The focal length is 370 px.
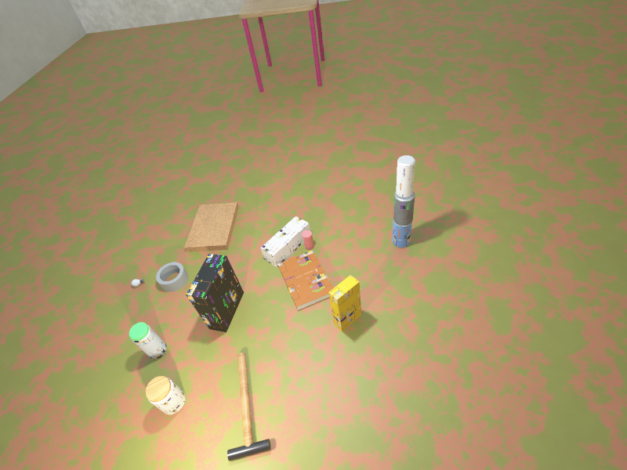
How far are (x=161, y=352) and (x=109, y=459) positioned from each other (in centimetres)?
30.4

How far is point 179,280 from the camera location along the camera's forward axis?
4.484ft

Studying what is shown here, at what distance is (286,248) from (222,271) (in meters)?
0.29

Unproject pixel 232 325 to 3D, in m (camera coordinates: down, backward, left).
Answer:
(0.306, -1.255, 0.274)

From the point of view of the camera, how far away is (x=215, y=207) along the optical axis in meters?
1.64

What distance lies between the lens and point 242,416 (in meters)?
1.03

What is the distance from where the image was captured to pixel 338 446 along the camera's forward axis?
3.177ft

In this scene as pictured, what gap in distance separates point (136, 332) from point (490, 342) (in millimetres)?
1055

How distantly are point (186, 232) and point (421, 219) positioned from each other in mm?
983

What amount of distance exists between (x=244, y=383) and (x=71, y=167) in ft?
5.66

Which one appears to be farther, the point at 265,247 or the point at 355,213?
the point at 355,213

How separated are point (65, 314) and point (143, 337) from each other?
0.49 metres

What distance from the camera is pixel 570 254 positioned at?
1.27 m

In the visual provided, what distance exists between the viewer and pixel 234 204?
1.64 metres

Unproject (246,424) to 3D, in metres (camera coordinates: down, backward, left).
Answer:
(0.516, -1.009, 0.182)

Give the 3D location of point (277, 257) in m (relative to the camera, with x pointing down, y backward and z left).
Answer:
(0.082, -1.370, 0.131)

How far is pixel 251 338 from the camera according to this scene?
47.78 inches

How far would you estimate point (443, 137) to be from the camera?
5.954 feet

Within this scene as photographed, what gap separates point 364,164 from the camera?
1.75 m

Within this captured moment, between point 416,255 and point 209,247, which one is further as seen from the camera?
point 209,247

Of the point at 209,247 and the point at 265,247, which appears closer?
the point at 265,247
